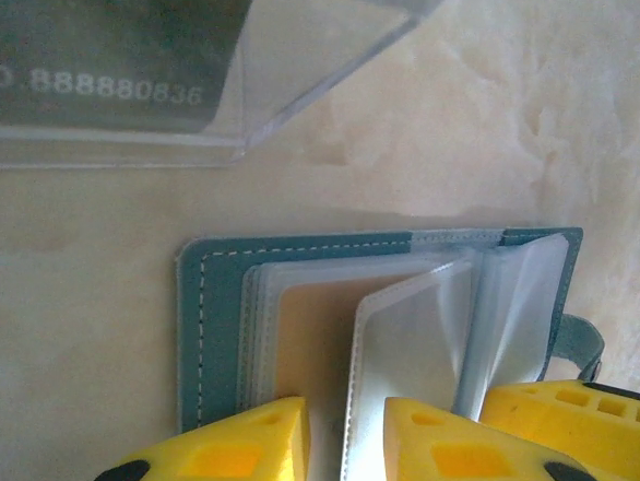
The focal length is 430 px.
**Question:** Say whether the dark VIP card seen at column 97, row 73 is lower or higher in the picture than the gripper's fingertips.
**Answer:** Higher

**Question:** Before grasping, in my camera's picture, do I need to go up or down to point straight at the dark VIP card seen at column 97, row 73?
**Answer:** Up

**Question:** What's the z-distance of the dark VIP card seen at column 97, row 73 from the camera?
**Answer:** 53 mm

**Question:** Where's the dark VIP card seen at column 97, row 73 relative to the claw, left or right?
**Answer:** Left

